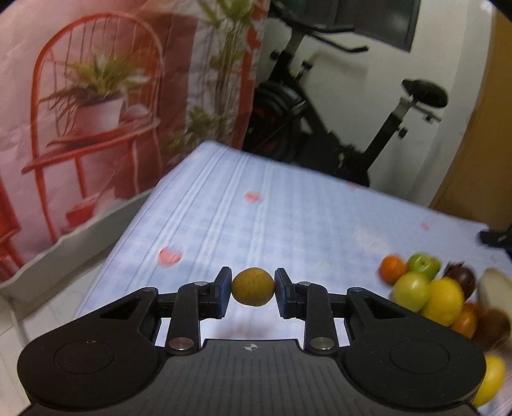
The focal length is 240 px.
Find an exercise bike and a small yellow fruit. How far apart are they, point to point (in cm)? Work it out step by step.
Exercise bike: at (274, 135), depth ≈ 115.1 cm
Small yellow fruit: at (253, 286), depth ≈ 13.2 cm
Gap in the image plane ≈ 43.6 cm
Depth gap = 115.1 - 13.2 = 101.9 cm
Total distance = sqrt(gap in the image plane^2 + depth gap^2) = sqrt(43.6^2 + 101.9^2) = 110.8 cm
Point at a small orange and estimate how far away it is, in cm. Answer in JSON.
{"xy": [393, 268], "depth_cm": 25.1}
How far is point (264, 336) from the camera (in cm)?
19.8
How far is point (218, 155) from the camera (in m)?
0.46
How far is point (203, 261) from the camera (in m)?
0.25
